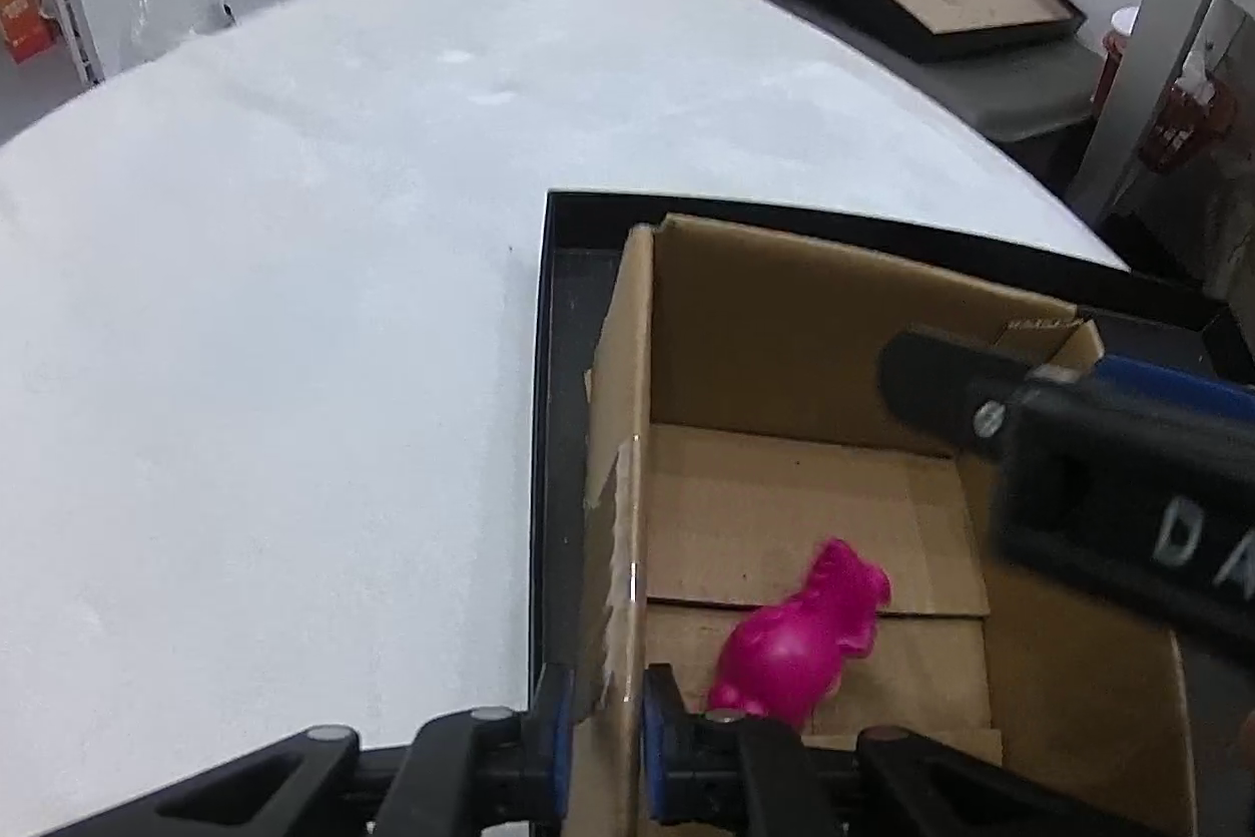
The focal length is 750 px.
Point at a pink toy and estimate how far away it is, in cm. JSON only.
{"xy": [780, 661], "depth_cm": 20.8}
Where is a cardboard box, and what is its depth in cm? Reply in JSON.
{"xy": [742, 435], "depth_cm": 27.4}
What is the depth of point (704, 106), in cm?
40.0
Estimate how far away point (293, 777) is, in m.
0.081
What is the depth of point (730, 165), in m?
0.374
